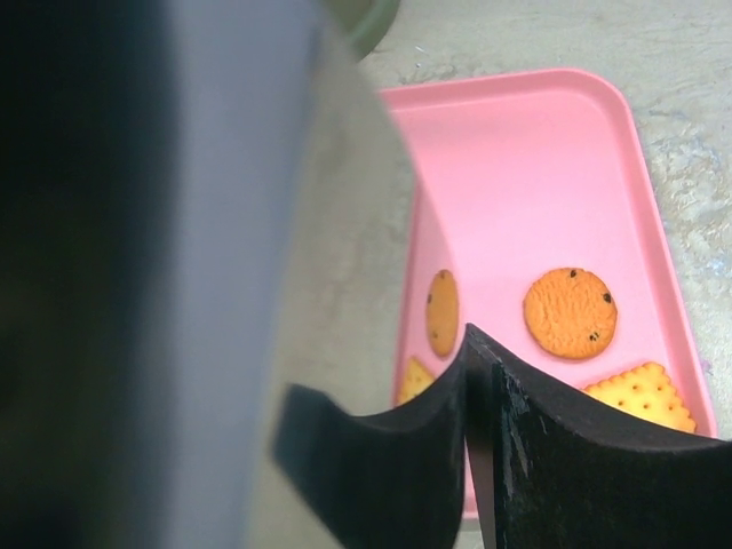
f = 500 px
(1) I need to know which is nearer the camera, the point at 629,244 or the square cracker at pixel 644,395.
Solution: The square cracker at pixel 644,395.
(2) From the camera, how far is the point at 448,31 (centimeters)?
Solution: 30.6 centimeters.
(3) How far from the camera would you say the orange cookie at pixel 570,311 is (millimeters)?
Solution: 227 millimeters.
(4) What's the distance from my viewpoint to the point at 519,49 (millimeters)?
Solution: 294 millimeters.
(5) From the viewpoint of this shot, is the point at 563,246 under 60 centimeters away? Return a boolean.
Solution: True
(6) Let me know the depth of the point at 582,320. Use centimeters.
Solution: 22.4 centimeters.
